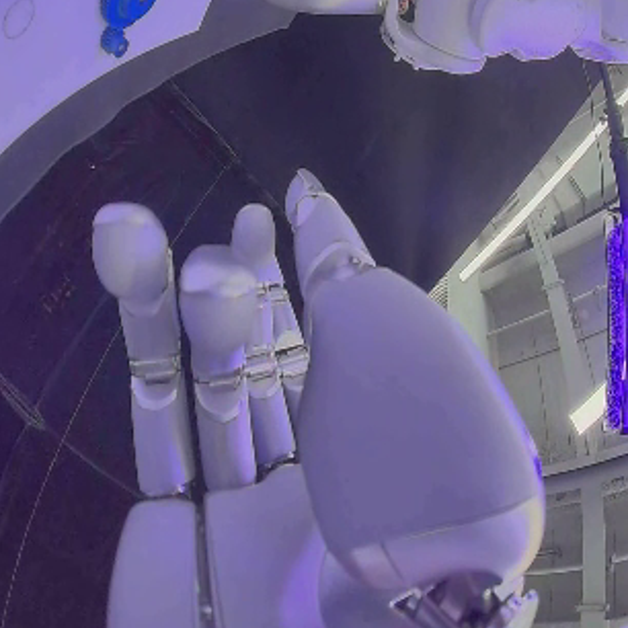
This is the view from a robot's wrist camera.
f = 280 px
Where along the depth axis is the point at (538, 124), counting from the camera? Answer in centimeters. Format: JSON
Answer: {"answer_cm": 88.4}
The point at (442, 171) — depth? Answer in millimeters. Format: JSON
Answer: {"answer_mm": 1047}
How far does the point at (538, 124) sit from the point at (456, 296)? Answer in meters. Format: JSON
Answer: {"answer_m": 1.657}
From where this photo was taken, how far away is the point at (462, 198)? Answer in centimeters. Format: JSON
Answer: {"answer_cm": 111.7}
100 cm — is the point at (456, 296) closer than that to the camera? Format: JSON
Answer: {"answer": false}
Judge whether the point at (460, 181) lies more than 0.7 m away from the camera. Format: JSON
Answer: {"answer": true}
